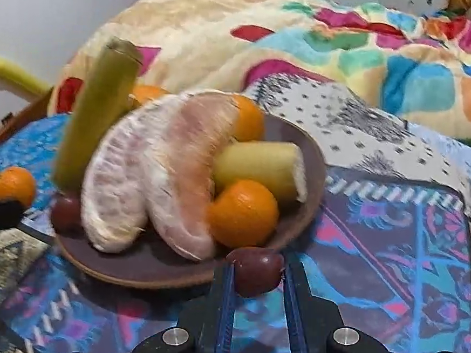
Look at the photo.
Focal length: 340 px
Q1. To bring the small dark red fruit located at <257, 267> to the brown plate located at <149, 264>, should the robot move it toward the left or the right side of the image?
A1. Left

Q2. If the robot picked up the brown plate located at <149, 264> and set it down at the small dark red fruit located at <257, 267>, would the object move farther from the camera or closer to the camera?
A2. Closer

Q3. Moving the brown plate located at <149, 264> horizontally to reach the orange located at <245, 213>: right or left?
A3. Right

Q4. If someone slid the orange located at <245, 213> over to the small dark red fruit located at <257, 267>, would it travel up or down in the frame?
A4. Down

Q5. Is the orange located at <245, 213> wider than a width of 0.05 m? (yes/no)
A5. No

